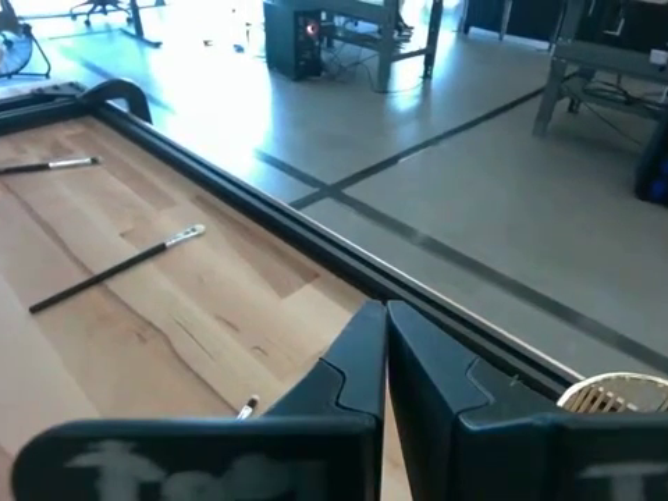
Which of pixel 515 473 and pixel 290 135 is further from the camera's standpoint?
pixel 290 135

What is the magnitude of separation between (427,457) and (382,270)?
10.56 inches

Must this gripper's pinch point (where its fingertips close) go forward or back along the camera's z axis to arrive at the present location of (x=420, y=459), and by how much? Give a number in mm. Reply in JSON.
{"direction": "back", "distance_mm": 31}

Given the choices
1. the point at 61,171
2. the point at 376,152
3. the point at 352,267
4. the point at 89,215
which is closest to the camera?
the point at 352,267

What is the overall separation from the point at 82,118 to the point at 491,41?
497.0cm

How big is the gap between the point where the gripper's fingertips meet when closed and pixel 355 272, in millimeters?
235

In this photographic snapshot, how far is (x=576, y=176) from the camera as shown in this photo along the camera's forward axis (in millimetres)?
2301

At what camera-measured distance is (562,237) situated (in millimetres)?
1867

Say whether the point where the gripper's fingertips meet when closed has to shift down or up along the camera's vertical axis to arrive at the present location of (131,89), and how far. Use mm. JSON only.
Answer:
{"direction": "up", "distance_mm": 234}

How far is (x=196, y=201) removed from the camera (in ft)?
1.457

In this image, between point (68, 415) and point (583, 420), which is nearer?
point (583, 420)

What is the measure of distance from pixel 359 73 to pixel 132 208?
3551 mm

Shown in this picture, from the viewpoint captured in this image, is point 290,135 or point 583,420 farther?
point 290,135

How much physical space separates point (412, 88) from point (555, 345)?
2.524 meters

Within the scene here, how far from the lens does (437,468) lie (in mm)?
69

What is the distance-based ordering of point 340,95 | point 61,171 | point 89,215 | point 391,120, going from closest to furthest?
point 89,215
point 61,171
point 391,120
point 340,95

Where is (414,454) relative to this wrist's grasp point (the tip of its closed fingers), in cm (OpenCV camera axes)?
(0.0, 1.9, -2.7)

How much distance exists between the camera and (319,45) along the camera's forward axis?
345.9cm

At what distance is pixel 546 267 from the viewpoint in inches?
67.11

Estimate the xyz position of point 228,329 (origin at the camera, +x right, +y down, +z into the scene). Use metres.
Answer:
(-0.071, 0.054, 0.312)

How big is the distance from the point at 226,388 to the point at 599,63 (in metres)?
2.822

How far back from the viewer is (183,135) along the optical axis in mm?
2643

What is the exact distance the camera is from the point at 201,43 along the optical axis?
429.2 centimetres

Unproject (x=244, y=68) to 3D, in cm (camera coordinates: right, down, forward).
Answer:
(-73.5, -149.3, 372.6)

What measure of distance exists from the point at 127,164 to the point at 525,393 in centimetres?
51.5

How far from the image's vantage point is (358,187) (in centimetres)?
218.0

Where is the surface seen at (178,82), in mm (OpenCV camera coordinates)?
(-1168, -1266, 3435)
